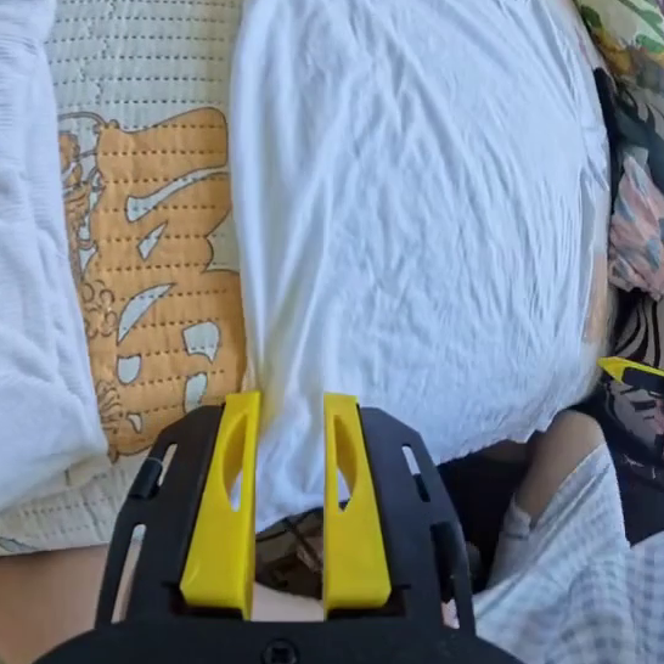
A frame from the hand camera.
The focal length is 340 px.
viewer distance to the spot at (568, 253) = 35.4 centimeters.
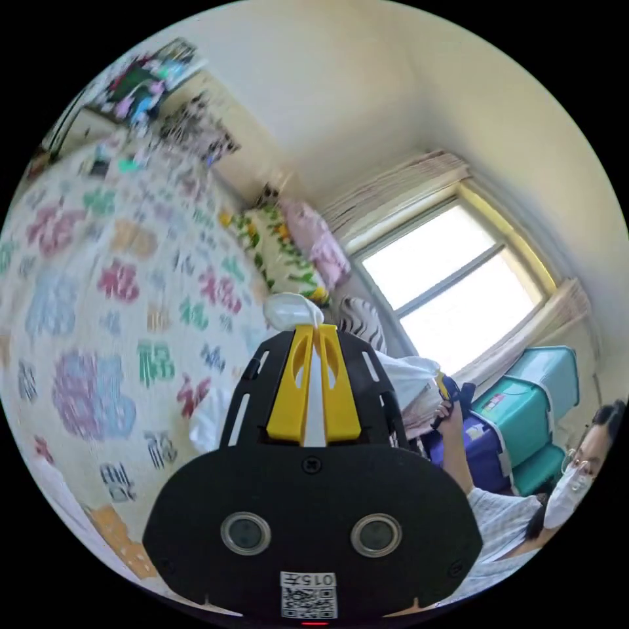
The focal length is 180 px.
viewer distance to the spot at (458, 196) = 129.1 centimeters.
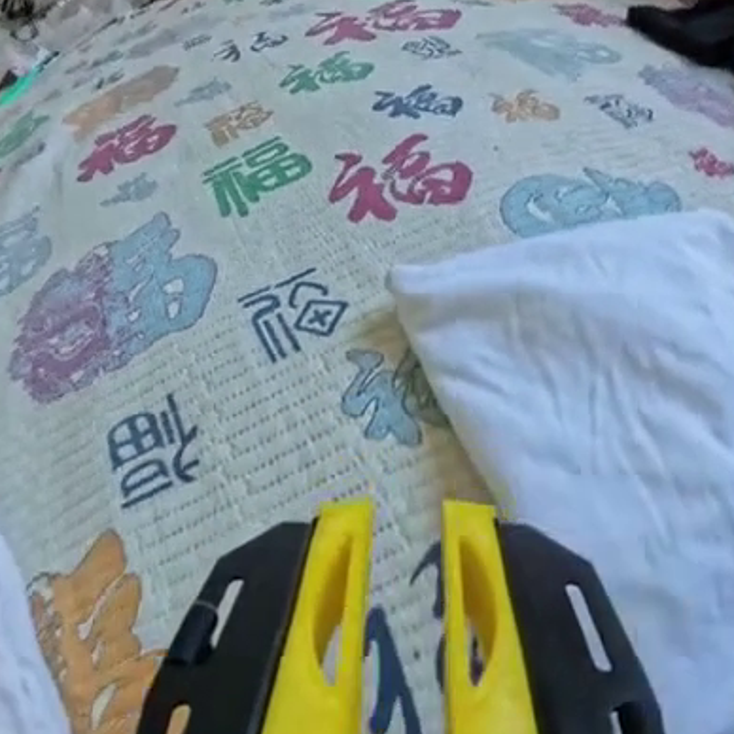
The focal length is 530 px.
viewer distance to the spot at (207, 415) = 29.6 centimeters.
